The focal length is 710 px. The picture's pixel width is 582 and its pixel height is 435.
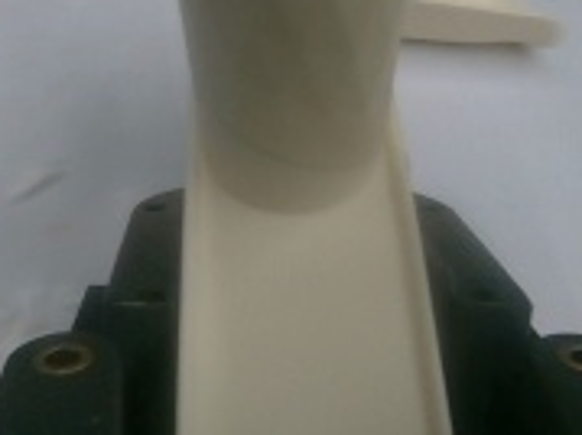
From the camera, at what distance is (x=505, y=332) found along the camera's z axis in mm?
82

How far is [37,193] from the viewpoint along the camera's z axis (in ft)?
0.488

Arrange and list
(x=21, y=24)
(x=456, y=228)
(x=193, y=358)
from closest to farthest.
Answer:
1. (x=193, y=358)
2. (x=456, y=228)
3. (x=21, y=24)

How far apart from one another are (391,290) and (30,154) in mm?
100

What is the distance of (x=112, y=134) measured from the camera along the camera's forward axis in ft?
0.536

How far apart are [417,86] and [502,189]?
39mm

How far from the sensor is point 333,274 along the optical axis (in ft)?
0.280

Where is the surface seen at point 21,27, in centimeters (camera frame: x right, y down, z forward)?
(-6.6, -4.7, 16.9)

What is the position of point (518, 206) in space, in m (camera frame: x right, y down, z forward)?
(0.062, -0.003, 0.201)

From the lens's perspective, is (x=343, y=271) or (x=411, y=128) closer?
(x=343, y=271)

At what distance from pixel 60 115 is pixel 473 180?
111 mm

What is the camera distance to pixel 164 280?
0.085 metres

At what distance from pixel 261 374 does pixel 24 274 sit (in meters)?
0.081

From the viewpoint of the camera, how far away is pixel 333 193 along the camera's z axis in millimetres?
92

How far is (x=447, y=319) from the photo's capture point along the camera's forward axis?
0.083 m

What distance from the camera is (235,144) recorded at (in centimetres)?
9.1

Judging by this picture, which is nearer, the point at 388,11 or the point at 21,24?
the point at 388,11

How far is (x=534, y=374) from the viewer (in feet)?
0.237

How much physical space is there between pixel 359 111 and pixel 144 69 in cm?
10.2

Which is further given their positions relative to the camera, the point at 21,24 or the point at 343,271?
the point at 21,24

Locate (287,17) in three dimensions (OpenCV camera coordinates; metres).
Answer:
(0.000, -0.021, 0.075)

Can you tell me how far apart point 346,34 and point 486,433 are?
0.154ft

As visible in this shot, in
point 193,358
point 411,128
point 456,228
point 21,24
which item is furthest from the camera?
point 411,128
